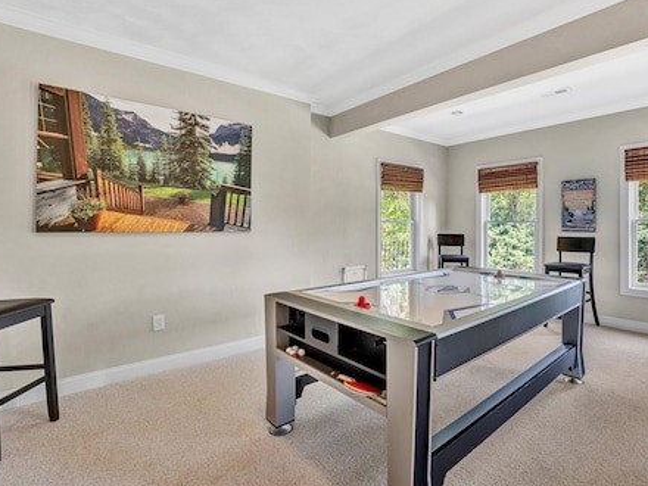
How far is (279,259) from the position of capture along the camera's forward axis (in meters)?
3.56

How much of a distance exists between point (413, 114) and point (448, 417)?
2.33 m

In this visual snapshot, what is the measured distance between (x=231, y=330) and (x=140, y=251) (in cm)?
99

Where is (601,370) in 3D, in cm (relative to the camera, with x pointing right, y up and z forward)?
(213, -97, 269)

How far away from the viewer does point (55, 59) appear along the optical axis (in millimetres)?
2532

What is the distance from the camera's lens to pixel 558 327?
12.4ft

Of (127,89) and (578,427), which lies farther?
(127,89)

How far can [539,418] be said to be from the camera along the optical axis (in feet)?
6.80

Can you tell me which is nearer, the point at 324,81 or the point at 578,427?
the point at 578,427

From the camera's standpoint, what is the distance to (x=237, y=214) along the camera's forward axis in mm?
3256

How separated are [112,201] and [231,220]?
2.82 feet

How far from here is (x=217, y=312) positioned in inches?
127

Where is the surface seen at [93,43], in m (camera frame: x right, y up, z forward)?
(-1.52, 1.34, 2.62)

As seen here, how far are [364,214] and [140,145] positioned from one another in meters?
2.45

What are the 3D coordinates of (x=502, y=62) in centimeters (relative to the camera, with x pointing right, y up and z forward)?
(122, 122, 240)

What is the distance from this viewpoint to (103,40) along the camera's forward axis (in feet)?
8.64

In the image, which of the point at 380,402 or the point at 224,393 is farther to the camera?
the point at 224,393

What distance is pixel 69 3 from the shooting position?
2276 millimetres

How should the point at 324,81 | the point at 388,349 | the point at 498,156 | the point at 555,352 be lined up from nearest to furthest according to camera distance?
the point at 388,349, the point at 555,352, the point at 324,81, the point at 498,156

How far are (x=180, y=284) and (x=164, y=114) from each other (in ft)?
4.26

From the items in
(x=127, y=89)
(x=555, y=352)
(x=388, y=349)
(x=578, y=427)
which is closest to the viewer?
(x=388, y=349)

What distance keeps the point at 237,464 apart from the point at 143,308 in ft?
4.99

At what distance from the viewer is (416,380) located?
123 cm
